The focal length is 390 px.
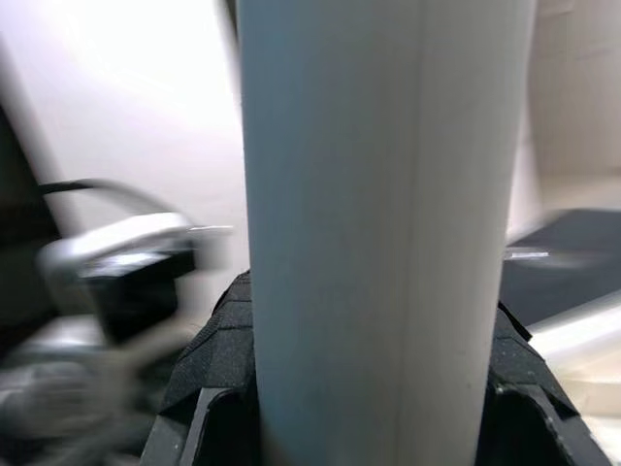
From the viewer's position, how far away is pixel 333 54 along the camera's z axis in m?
0.05

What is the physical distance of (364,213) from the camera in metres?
0.05

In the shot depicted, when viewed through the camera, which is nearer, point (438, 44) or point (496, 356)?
point (438, 44)

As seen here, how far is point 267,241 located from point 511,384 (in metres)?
0.04

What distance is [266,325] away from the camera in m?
0.06

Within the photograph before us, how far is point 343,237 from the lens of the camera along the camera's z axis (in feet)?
0.17

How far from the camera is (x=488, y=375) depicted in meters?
0.06

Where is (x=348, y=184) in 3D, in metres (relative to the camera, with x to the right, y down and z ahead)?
(0.005, -0.005, 0.050)

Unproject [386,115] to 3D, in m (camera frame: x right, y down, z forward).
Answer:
(0.009, -0.013, 0.047)

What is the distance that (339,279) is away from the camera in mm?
53

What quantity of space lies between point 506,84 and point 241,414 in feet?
0.20

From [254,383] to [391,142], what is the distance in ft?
0.14

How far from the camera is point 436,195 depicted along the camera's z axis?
50 millimetres

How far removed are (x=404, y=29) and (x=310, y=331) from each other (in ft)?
0.13

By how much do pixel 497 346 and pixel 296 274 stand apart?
4.0 cm

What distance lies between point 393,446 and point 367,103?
0.05m

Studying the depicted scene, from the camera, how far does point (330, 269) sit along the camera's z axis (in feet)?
0.17

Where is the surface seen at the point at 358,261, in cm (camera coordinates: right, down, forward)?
(0.6, 0.5, 5.2)

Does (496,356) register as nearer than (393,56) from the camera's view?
No

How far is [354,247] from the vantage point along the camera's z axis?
0.171 ft
